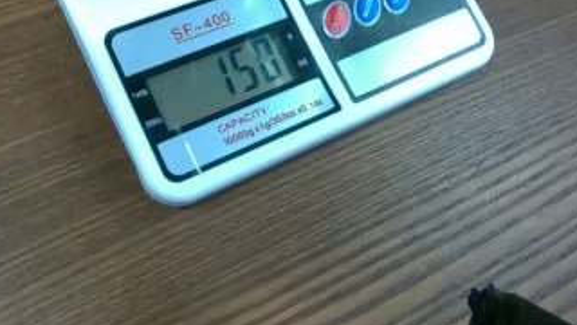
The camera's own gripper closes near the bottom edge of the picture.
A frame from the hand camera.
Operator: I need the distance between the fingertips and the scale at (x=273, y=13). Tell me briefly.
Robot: Close to 0.137 metres.
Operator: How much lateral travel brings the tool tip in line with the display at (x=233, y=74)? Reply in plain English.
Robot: 0.007 metres to the right to line up with the display at (x=233, y=74).
